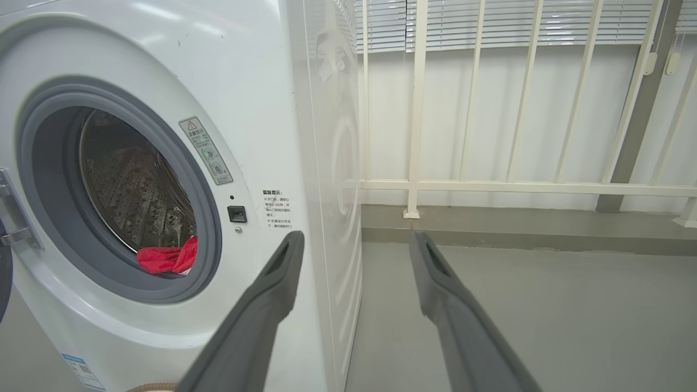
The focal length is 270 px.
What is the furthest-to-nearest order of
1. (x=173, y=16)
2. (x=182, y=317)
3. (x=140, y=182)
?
1. (x=140, y=182)
2. (x=182, y=317)
3. (x=173, y=16)

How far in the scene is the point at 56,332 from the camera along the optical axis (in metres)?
0.503

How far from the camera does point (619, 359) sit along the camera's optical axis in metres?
0.627

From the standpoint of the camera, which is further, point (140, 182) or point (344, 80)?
point (140, 182)

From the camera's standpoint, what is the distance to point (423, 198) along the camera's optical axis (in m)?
1.398

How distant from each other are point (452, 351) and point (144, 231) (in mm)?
805

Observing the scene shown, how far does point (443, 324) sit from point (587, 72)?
1.334 m

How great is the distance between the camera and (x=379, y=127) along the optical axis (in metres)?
1.261

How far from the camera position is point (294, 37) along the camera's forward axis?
244mm

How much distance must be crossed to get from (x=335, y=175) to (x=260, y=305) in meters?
0.359

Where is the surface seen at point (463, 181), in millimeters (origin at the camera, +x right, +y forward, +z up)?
(525, 1214, 163)

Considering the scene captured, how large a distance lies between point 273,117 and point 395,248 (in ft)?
3.205

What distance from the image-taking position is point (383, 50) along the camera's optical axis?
3.704 ft

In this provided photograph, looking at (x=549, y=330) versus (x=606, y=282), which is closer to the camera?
(x=549, y=330)

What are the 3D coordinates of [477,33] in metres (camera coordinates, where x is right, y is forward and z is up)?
(0.503, 1.013, 0.716)

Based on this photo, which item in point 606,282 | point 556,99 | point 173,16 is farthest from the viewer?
point 556,99

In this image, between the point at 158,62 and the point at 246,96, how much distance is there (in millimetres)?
101

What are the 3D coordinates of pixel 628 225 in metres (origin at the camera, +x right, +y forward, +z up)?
(1.219, 1.106, -0.035)

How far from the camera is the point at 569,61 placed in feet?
3.286

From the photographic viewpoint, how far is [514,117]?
3.752 ft

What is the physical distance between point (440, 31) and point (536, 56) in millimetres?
392

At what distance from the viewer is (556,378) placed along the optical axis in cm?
59.7

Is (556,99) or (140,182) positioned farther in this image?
(556,99)
